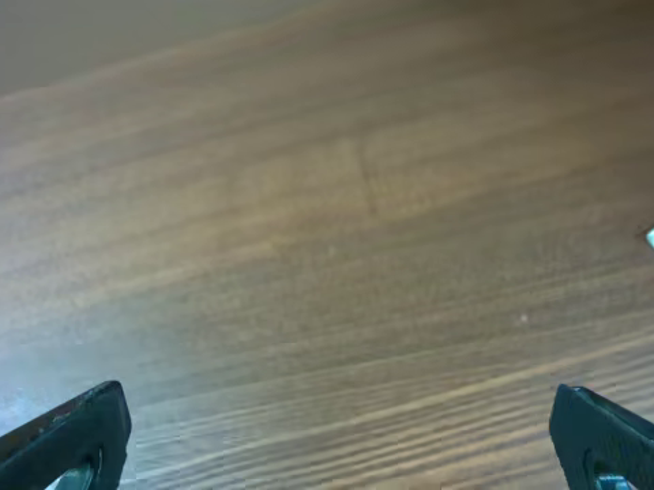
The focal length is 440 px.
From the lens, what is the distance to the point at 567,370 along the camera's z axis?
0.204 metres

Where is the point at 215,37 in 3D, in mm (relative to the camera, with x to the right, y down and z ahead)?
(-135, -254, 543)

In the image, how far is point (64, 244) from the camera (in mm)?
350

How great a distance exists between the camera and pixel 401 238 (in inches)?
10.95

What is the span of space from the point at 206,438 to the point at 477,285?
0.165 metres

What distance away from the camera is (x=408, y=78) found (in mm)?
395

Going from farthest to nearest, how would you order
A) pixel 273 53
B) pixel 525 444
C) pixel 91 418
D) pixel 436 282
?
pixel 273 53, pixel 436 282, pixel 525 444, pixel 91 418

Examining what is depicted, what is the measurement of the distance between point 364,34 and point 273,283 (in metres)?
0.320

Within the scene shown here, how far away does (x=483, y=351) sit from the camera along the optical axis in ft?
0.721

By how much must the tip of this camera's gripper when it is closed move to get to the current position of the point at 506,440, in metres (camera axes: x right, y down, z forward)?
(0.075, 0.052, 0.097)

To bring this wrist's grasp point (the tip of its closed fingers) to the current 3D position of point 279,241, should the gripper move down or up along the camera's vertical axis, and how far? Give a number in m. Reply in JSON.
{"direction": "up", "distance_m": 0.037}

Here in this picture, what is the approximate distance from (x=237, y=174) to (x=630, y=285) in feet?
0.913

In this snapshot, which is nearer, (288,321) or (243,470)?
(243,470)

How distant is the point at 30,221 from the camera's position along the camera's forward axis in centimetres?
38.0

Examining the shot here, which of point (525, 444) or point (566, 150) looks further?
point (566, 150)

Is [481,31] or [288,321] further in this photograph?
[481,31]

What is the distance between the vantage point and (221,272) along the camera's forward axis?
0.294 m

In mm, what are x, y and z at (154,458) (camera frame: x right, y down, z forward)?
(-86, 107, 225)

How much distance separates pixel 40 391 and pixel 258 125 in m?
0.256

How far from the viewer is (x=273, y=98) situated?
42.1 cm

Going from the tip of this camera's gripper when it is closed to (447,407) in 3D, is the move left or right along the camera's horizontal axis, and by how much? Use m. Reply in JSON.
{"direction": "right", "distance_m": 0.052}

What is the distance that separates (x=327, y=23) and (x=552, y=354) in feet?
1.434

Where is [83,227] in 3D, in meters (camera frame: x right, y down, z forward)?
(-0.191, -0.014, 0.357)

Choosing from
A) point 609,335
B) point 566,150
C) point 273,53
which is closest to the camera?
point 609,335

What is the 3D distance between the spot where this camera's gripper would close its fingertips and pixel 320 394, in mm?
138

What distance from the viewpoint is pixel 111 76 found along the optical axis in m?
0.534

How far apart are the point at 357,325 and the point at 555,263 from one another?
0.117m
